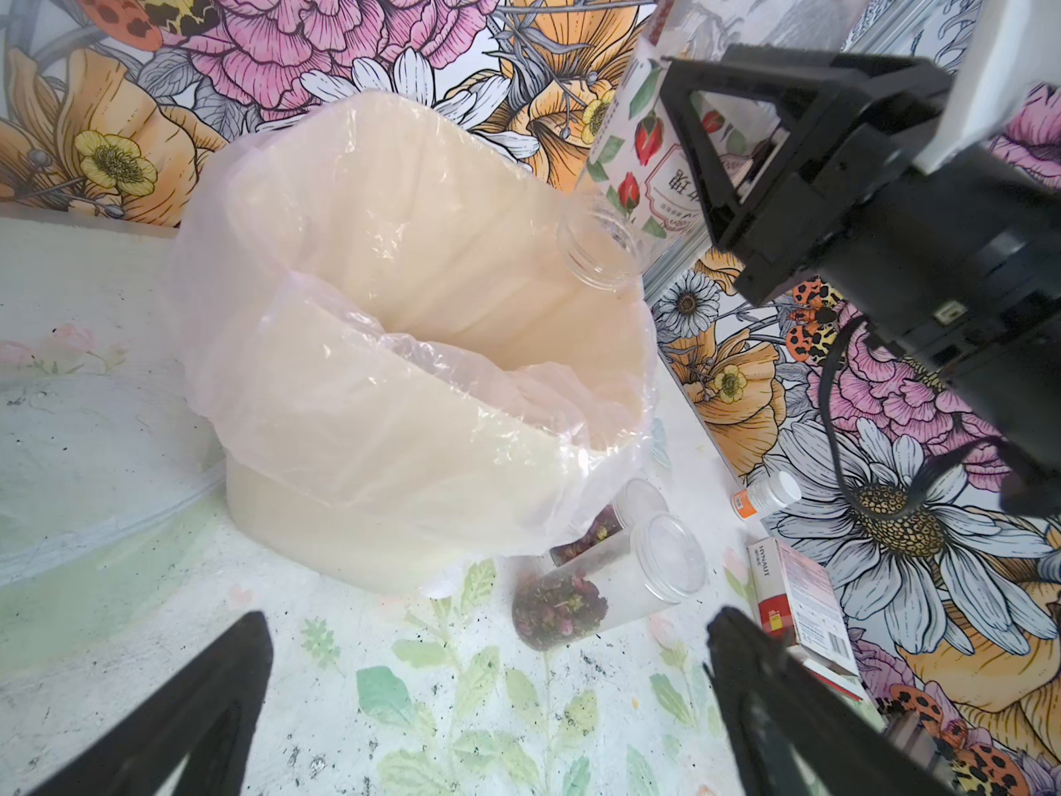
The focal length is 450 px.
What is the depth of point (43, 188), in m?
0.418
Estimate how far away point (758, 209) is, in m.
0.176
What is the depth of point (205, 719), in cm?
7.1
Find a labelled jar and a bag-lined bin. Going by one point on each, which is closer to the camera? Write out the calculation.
Labelled jar: at (622, 201), depth ≈ 24.4 cm
Bag-lined bin: at (426, 385), depth ≈ 16.7 cm
Comparison: 16.7 < 24.4
Closer: bag-lined bin
